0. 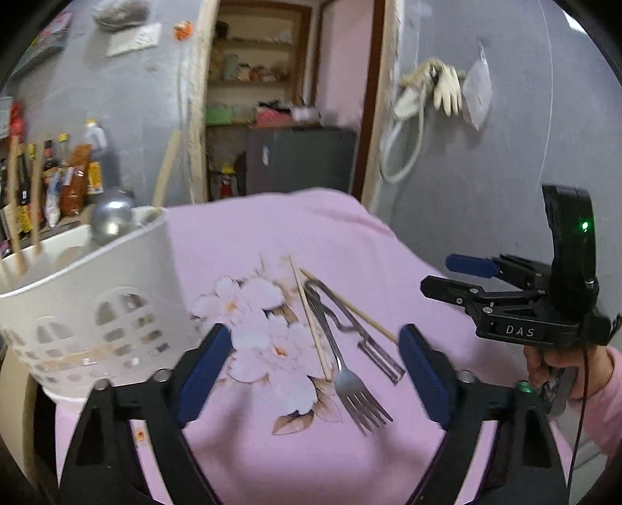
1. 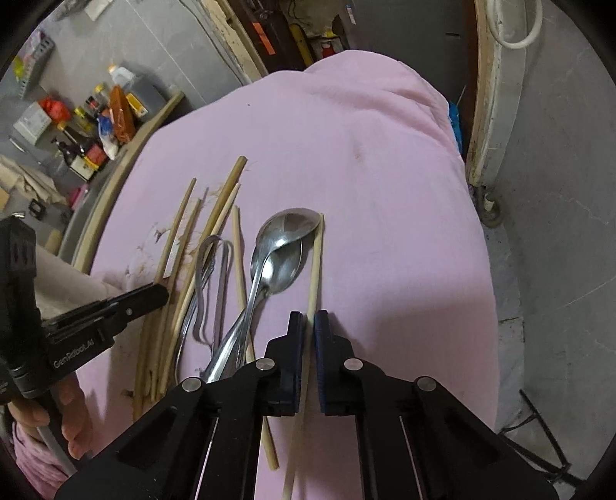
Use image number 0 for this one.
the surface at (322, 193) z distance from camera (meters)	0.50
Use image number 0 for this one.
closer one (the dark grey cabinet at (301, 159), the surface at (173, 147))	surface at (173, 147)
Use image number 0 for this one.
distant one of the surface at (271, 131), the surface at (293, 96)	surface at (293, 96)
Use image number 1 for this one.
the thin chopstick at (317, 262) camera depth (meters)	0.14
